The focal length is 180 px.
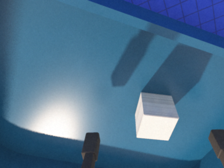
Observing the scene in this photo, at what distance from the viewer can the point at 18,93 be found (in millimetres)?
141

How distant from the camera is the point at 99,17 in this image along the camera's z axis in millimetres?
104

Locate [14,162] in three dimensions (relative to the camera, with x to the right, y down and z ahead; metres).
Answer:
(-0.095, 0.077, 0.180)

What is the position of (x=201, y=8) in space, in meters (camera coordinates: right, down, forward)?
(0.053, -0.044, 0.099)

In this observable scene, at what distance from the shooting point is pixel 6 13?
0.11 metres

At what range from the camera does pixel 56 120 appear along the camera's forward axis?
0.517ft

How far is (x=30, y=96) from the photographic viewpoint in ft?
0.47

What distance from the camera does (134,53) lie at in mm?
116

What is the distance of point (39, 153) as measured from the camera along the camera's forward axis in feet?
0.61

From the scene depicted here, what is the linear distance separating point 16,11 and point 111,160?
0.16m

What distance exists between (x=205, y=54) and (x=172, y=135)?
0.09 metres

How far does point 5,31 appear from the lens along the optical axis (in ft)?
0.37

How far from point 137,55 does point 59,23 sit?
52 mm

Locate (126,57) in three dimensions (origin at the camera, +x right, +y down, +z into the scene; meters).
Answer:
(0.010, -0.018, 0.118)

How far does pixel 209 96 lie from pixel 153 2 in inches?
3.35

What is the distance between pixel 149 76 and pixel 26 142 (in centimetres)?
13.5

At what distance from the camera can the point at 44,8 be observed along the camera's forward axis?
0.10m
